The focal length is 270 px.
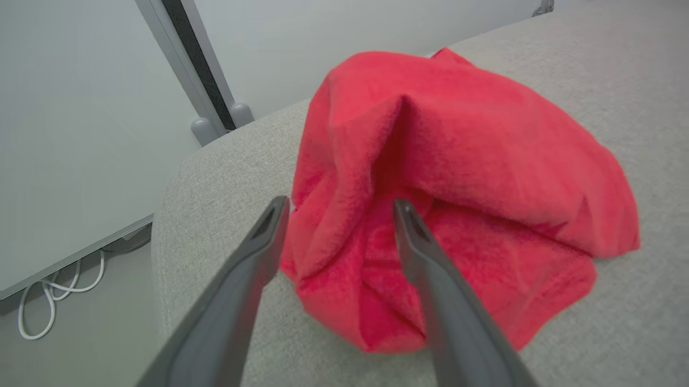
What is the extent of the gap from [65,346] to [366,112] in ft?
2.459

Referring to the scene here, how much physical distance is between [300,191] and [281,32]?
461mm

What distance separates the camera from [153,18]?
373mm

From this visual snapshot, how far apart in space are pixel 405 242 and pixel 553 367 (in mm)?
104

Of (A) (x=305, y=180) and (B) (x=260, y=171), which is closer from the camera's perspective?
(A) (x=305, y=180)

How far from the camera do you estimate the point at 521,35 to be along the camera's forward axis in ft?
1.156

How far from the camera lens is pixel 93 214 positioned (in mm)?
496

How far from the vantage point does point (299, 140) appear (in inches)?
9.62

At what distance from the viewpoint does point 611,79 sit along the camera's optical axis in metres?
0.249

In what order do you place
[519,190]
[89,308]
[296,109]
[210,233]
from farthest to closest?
[89,308]
[296,109]
[210,233]
[519,190]

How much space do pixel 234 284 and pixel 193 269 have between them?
140 mm

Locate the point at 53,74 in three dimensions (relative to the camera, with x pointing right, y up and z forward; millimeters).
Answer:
(-407, 165, 344)

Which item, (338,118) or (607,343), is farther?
(607,343)

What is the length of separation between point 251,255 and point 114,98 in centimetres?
50.0

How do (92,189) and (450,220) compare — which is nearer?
(450,220)

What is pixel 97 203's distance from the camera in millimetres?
488

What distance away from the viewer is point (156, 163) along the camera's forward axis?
507 mm

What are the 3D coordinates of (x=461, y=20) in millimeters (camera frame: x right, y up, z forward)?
(326, 471, 703)

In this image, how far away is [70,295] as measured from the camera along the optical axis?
21.44 inches

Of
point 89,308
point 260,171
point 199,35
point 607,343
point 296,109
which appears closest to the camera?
point 607,343

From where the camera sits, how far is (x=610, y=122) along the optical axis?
8.19 inches

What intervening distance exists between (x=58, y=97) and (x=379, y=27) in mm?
594

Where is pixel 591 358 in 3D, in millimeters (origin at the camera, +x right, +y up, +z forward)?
(115, -77, 113)
